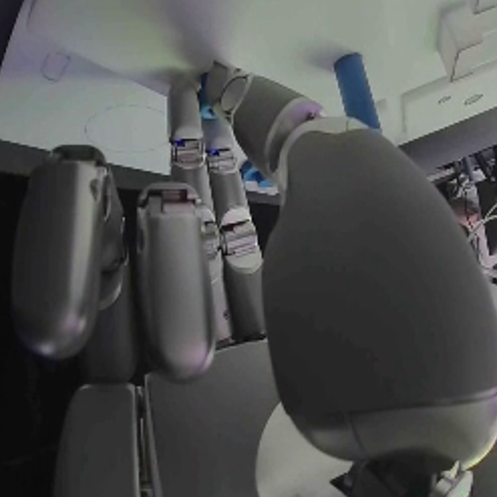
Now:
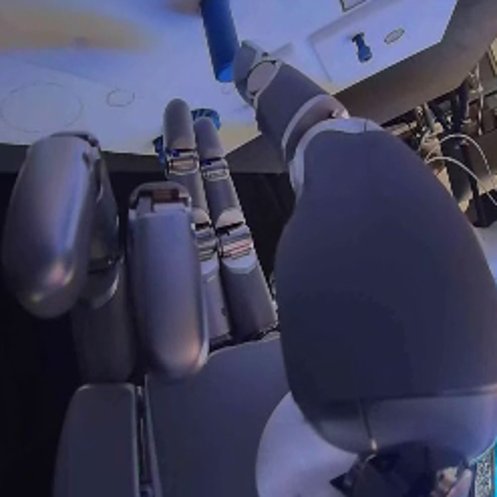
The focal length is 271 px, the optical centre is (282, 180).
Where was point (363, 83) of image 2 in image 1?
[430, 135]
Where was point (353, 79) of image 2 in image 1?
[423, 131]
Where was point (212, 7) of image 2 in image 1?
[349, 65]
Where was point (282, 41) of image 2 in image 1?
[379, 96]
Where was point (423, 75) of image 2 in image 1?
[480, 130]
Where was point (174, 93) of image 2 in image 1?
hidden
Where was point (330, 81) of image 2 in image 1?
[404, 132]
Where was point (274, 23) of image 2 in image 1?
[381, 80]
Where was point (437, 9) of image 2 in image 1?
out of view
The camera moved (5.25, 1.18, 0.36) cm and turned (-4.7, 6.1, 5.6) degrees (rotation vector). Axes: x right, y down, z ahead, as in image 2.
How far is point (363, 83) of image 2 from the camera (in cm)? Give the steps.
In image 1: (430, 135)
Lens distortion: too large to triangulate
Estimated depth ≈ 38.4 cm
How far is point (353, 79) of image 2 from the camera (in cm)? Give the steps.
In image 1: (423, 131)
Lens distortion: too large to triangulate
Estimated depth ≈ 34.0 cm
